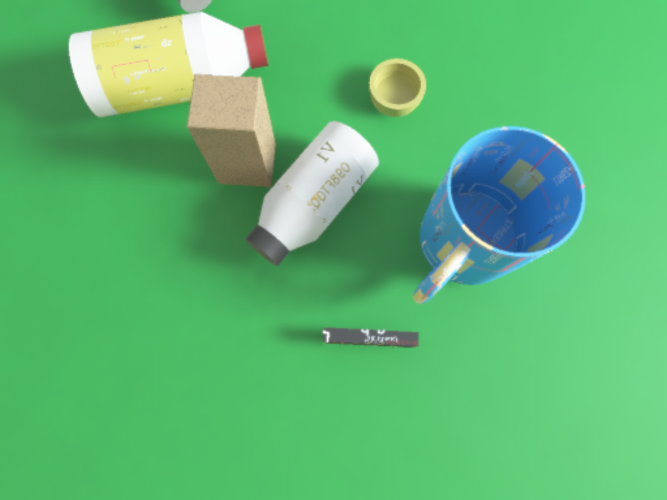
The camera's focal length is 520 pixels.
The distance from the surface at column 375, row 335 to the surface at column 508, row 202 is 14.1cm.
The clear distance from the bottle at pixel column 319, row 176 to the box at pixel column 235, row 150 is 1.0cm.
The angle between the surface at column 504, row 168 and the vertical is 1 degree.
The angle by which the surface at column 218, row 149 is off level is 90 degrees.
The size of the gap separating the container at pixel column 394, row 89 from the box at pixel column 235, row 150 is 8.3cm.
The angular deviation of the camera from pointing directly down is 14 degrees.
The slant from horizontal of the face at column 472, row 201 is 1 degree.
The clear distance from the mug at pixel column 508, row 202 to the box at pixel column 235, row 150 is 11.7cm.
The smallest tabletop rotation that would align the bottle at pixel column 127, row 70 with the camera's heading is 75 degrees.
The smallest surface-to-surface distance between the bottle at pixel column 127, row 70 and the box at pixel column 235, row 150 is 2.7cm.
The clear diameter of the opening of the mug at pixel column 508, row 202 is 7.5cm.
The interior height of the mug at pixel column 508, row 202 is 10.1cm.
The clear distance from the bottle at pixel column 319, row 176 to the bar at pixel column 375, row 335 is 5.3cm.
